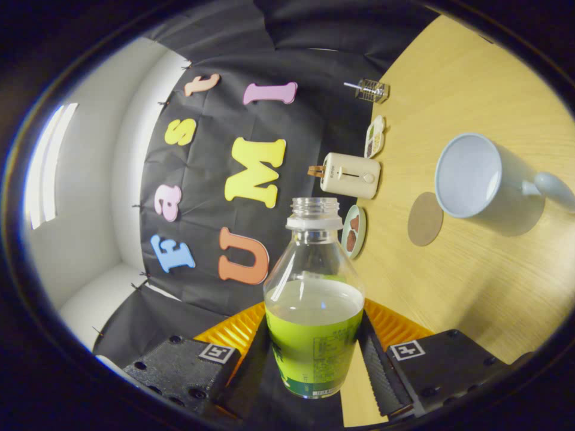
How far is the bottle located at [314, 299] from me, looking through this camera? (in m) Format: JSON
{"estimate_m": 0.091}
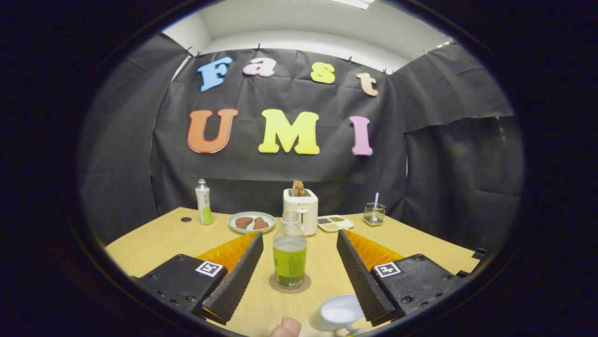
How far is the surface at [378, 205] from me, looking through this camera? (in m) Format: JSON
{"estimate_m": 0.637}
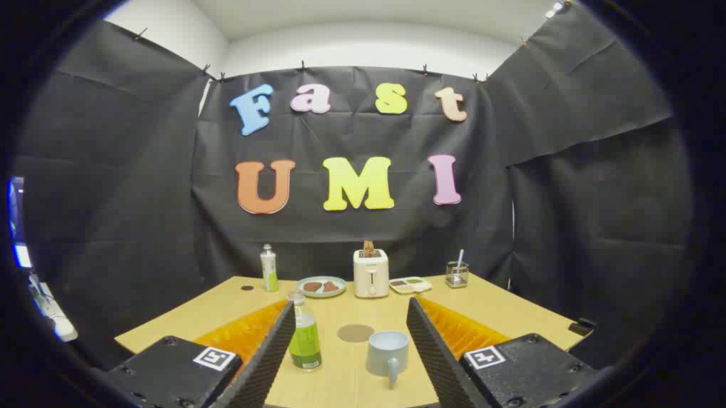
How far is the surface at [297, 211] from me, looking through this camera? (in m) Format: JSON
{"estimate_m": 1.075}
